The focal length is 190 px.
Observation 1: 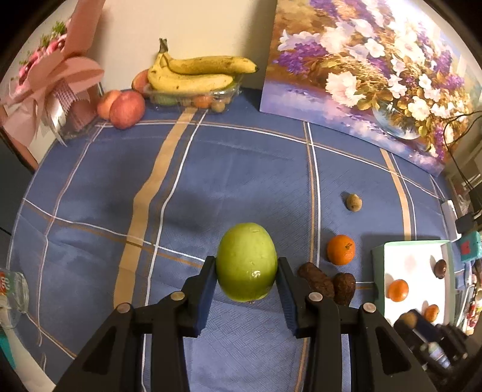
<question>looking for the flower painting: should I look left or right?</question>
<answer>right</answer>
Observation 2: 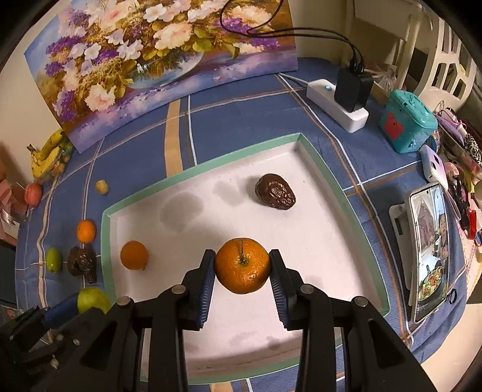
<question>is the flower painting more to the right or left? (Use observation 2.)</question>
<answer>left</answer>
